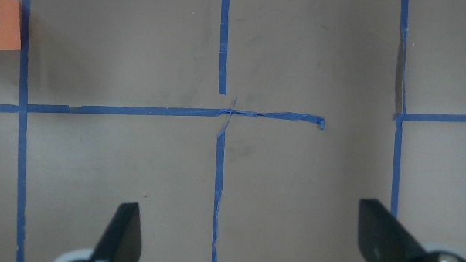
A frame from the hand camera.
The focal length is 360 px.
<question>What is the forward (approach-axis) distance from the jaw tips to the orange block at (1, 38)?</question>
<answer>23.9 cm forward.</answer>
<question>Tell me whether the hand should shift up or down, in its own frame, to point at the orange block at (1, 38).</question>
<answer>It's up in the gripper's frame.</answer>
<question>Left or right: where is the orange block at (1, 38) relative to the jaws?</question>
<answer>I'd say left.</answer>
